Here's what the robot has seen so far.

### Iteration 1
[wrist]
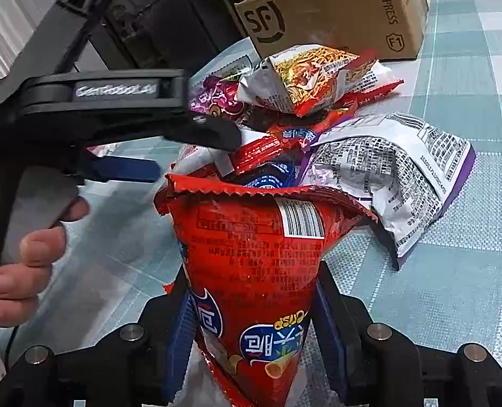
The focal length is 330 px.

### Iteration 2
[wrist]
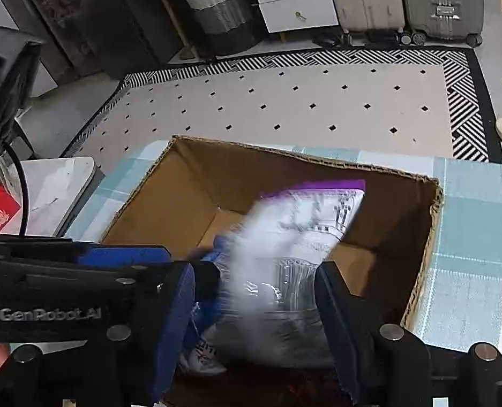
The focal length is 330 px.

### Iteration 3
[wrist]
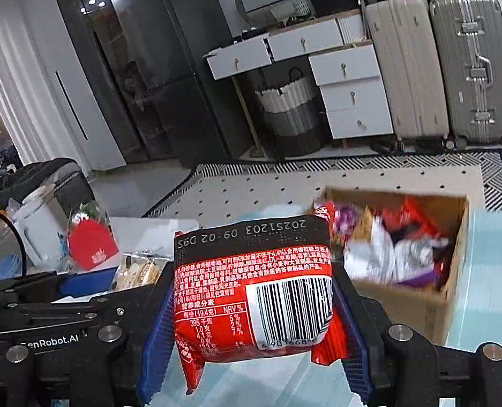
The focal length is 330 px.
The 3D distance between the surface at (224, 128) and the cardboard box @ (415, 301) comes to 2186 mm.
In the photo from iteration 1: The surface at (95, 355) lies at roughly 69 mm from the camera.
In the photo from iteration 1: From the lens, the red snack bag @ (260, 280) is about 98 mm away.
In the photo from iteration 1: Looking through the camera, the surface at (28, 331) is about 268 mm away.
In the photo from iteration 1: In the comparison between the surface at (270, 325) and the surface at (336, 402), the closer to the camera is the surface at (270, 325).
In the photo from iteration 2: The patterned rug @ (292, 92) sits 1350 mm from the camera.
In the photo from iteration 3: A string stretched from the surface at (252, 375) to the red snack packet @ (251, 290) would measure 319 mm.
